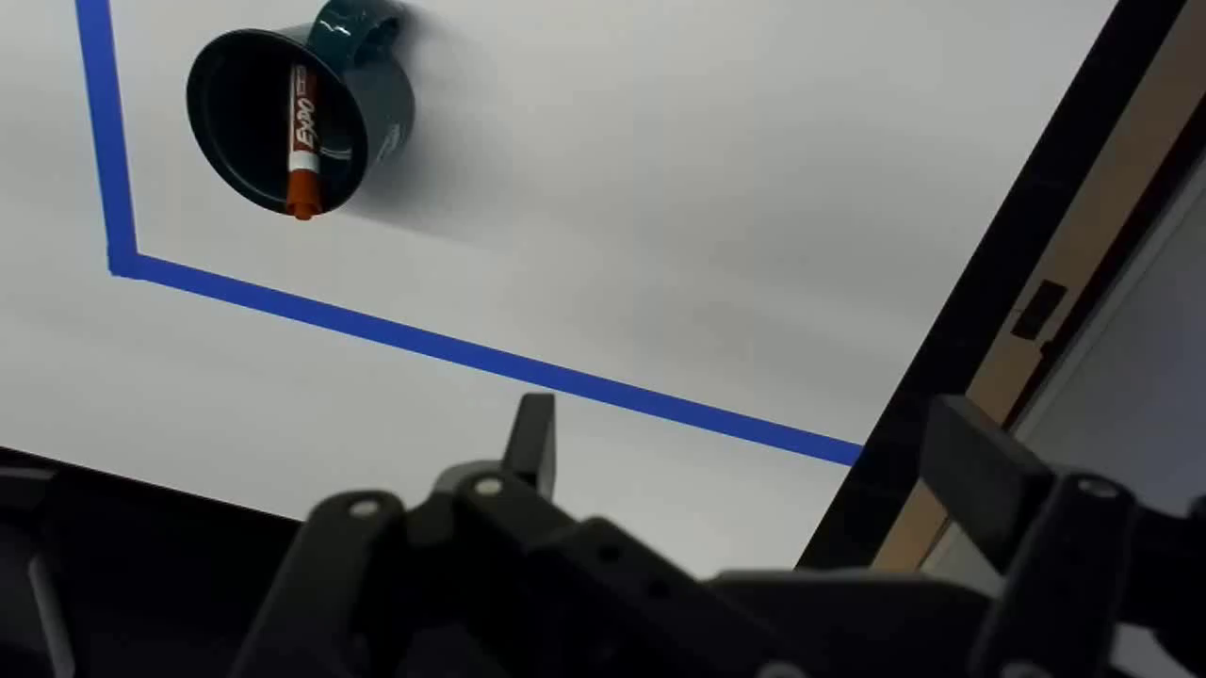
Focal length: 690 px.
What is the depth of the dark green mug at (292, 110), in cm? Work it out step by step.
True size ~ 12.9 cm
Endpoints: (191, 122), (412, 96)
Size in the image = sqrt((412 - 191)**2 + (122 - 96)**2) = 223 px
Depth = focal length * true size / size in the image = 690 * 12.9 / 223 = 39.9 cm
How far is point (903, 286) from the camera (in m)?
0.496
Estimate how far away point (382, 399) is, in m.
0.595
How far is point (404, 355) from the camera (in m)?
0.569
